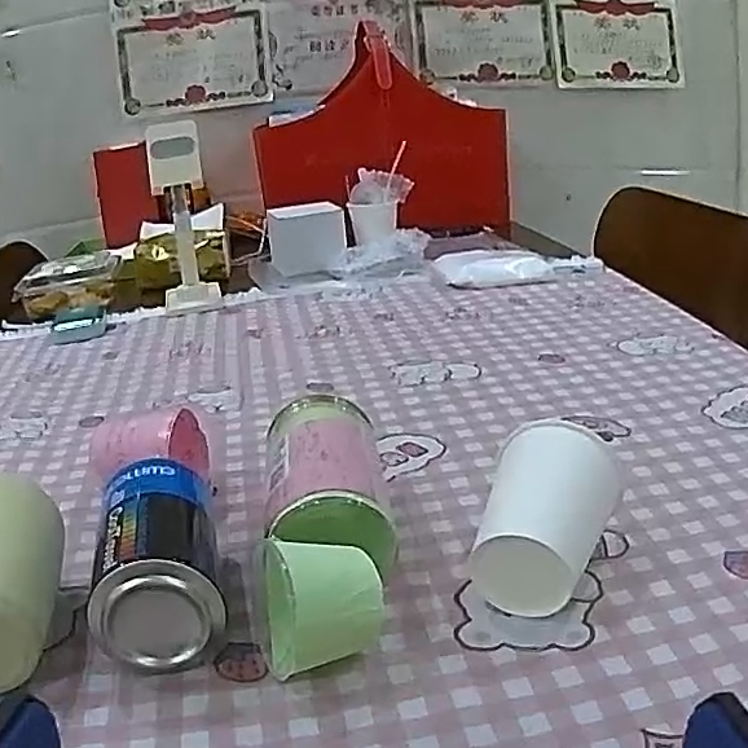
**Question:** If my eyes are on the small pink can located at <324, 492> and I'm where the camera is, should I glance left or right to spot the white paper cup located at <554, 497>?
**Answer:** right

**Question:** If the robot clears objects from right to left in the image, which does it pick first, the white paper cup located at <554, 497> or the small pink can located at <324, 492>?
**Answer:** the white paper cup

